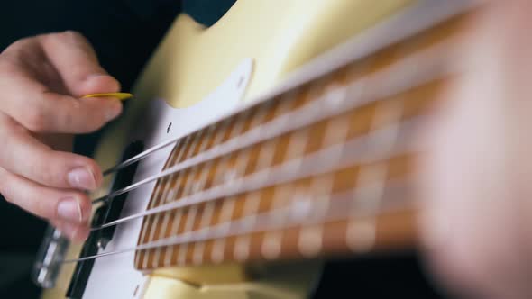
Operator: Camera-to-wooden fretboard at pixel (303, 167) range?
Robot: 36.7 centimetres.
